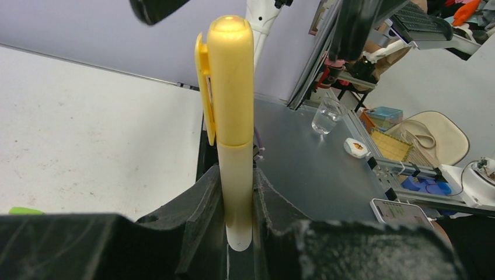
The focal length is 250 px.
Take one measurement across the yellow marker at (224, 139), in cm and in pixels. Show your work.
Real size ≈ 6.4 cm
Edge pixels: (224, 16), (224, 211)
Apparent size = 211 − 16 = 195 px
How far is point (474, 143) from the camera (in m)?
1.935
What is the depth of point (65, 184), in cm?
43.3
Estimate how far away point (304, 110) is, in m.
0.892
